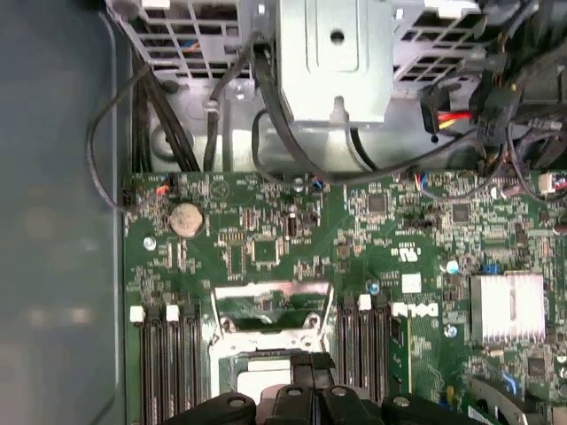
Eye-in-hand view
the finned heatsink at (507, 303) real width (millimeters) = 46
